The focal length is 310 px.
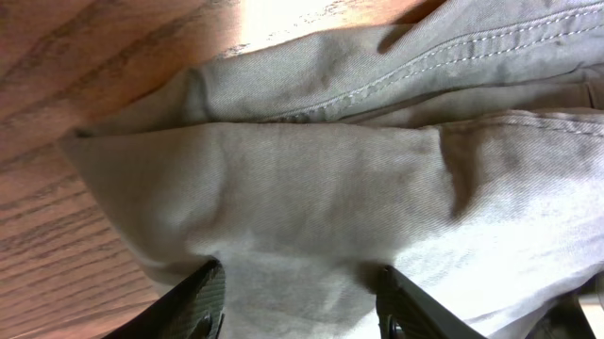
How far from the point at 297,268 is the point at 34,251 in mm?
94

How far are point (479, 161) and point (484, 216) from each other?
0.017 m

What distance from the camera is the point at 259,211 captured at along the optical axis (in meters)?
0.092

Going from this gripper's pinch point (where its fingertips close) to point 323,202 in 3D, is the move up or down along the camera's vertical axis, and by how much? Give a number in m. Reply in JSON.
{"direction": "up", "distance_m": 0.024}

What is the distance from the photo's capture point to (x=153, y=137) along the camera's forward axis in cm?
9.1

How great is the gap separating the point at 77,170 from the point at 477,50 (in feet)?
0.436

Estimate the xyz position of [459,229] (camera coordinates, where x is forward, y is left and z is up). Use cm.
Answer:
(9.7, -5.0, -1.9)

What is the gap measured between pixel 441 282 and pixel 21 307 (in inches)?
6.32

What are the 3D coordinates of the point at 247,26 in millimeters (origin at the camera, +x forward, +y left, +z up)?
(93, 17, 44)

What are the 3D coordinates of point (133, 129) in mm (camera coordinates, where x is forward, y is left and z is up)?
(95, 53, 13)

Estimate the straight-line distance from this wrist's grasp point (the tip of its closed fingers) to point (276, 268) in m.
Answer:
0.009

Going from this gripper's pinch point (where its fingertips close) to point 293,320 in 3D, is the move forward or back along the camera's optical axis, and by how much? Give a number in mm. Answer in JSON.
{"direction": "forward", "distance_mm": 21}

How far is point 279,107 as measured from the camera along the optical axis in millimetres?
98

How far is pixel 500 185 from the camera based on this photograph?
95 millimetres

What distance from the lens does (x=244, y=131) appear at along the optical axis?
0.093 m

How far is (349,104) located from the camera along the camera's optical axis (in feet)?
0.332

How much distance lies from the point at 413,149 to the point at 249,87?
0.182 feet

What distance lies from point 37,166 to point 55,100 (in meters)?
0.023

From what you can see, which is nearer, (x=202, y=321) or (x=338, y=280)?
(x=202, y=321)

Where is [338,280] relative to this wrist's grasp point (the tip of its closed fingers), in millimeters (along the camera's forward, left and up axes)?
(8, -13, -4)

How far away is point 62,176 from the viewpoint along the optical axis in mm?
100

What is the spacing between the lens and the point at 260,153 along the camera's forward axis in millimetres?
93

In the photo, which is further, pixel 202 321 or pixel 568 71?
pixel 568 71

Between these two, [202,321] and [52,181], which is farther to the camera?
[52,181]

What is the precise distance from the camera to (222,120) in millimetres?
97
